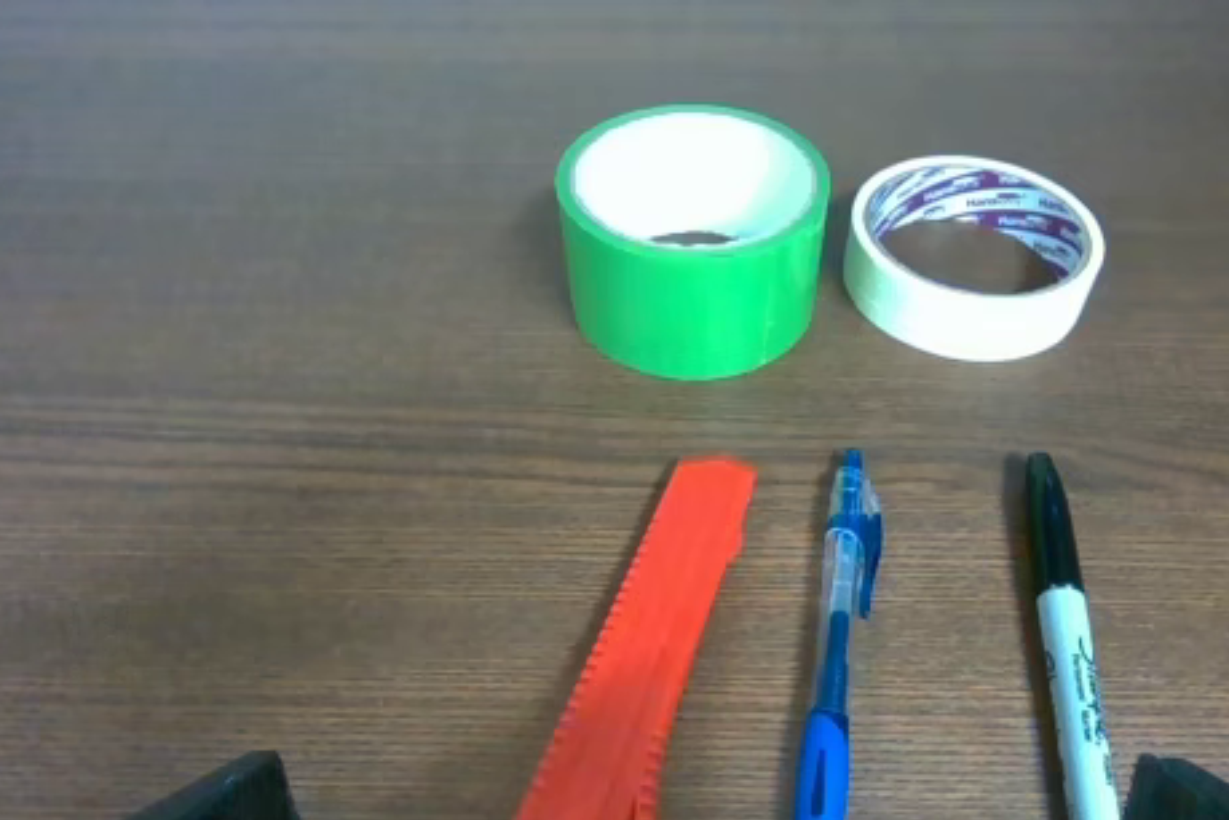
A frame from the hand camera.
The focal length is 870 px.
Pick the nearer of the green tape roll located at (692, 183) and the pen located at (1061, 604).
That would be the pen.
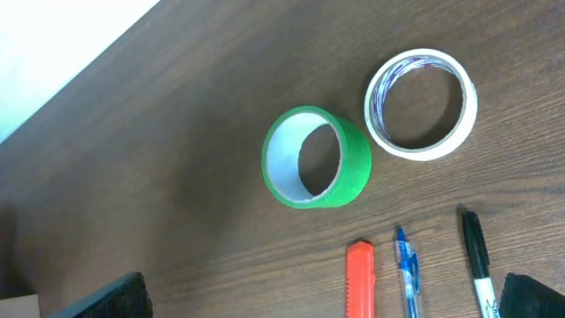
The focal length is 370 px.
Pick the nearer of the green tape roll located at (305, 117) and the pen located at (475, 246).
That would be the pen.
